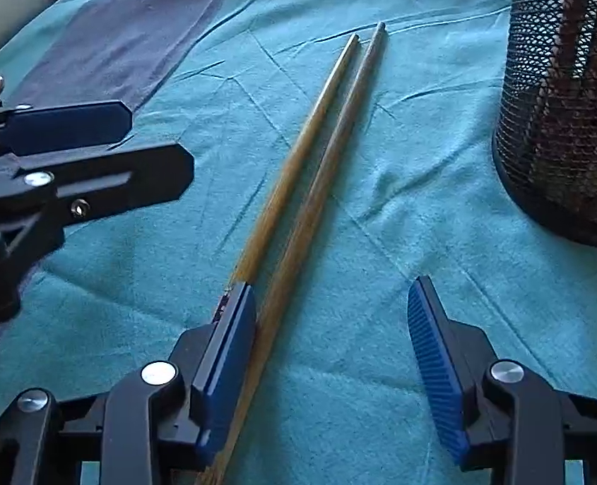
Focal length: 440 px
How far away does the spot at pixel x=563, y=270 sit from the point where this was shot? -> 11.4cm.
How far away does the spot at pixel x=61, y=251 sit from the point where this was shot? -> 15.6cm.
How far away does the spot at pixel x=330, y=320 sit from the point where this was shot? -> 12.5cm.
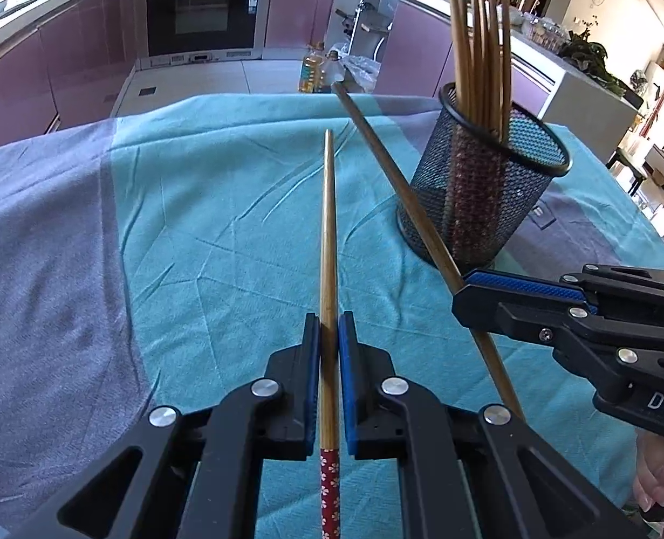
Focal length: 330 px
How far away does the spot at pixel x=585, y=398 sit from the point where this was shot? -> 15.5cm.
How far away does the spot at pixel x=228, y=29 sit from the point where this was shot? -> 169.4cm.
How far away does the spot at pixel x=554, y=3 sit from the point where this was shot? -> 227.8cm.
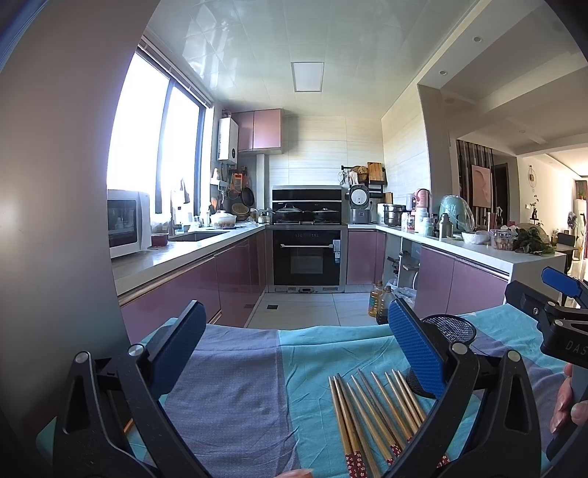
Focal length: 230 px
How far away does the spot at pixel x=222, y=100 sit from the point where this was shot? -> 218.8cm.
How far away does the spot at pixel x=380, y=139 sit from the point where this was shot? -> 272.7cm.
How far away does the spot at pixel x=367, y=293 sit from the point where this was shot? -> 243.6cm.
